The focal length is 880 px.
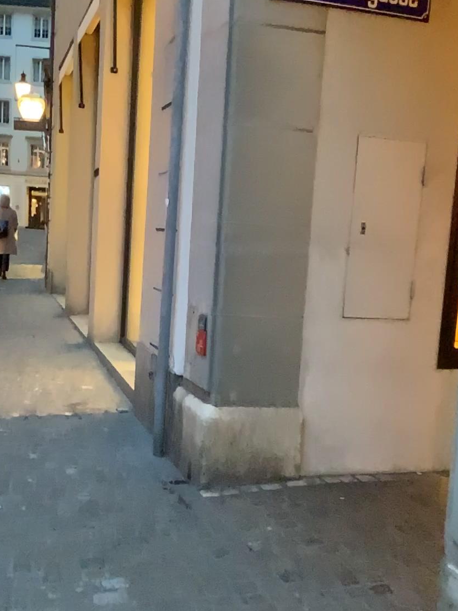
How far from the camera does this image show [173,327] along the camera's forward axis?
15.6 ft

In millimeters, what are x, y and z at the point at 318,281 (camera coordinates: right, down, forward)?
(438, -116, 4307)

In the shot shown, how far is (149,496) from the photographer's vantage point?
4.04m

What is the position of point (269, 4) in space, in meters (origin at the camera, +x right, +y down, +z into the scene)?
(0.18, -1.39, 4.12)

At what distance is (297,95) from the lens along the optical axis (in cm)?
418

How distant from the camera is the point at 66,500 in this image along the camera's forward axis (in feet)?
12.9

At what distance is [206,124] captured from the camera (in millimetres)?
4225

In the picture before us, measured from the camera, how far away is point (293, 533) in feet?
11.9

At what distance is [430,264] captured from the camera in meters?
4.53

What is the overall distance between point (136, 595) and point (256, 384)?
152 cm

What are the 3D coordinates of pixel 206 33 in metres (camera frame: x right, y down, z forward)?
(-0.10, -1.27, 4.15)

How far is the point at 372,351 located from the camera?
4472mm

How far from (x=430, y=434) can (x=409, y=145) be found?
150cm

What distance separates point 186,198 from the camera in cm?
457
